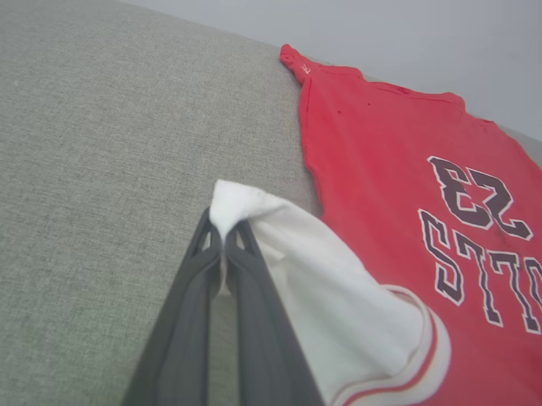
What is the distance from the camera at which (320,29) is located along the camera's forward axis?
1.786ft

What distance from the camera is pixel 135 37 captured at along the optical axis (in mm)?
270

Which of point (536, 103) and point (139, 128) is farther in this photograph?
point (536, 103)

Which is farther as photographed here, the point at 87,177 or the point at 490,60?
the point at 490,60

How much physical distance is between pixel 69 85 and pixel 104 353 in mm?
200

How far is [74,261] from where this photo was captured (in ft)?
0.43

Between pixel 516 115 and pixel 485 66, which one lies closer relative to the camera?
pixel 485 66

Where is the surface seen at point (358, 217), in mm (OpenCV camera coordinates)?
(62, 11, 208)

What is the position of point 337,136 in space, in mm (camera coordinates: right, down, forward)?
(59, -61, 257)

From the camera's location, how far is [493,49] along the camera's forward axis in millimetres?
582

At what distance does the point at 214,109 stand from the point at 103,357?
0.19 meters

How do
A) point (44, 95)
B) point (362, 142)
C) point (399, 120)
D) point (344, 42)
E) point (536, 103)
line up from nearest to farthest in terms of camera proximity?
point (44, 95), point (362, 142), point (399, 120), point (344, 42), point (536, 103)

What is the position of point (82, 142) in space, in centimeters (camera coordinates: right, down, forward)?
(-12.8, -4.1, 16.9)

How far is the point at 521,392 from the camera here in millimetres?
175

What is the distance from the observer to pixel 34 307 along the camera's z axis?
0.384 feet

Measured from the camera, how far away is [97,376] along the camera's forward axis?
11.5cm

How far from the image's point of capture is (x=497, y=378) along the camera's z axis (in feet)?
0.57

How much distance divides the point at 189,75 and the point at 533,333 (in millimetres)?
340

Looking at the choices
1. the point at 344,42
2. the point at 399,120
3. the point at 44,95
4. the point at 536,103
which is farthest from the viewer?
the point at 536,103

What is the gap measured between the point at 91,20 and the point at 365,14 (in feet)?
1.58

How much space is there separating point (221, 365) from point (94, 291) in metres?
0.07

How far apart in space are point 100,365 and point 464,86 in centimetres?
80.0

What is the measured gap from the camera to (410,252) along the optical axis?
0.678 ft
